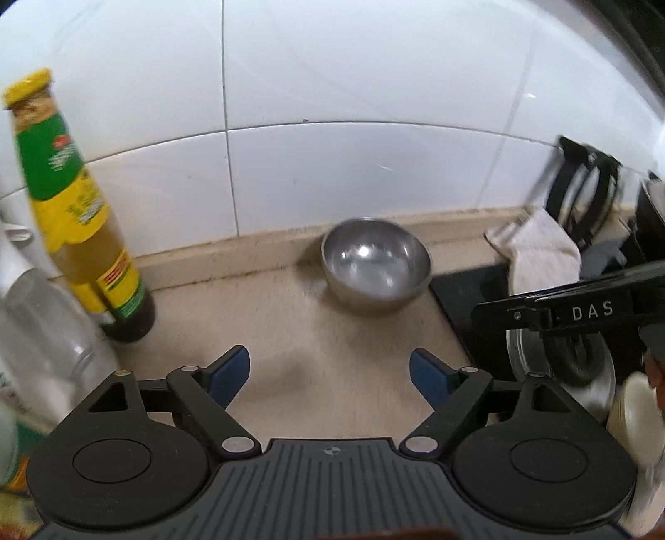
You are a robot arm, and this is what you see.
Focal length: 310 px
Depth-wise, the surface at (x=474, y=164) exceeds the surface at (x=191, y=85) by 158mm.
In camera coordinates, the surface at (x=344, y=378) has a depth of 283mm.
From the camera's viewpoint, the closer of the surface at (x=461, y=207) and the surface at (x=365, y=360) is the surface at (x=365, y=360).
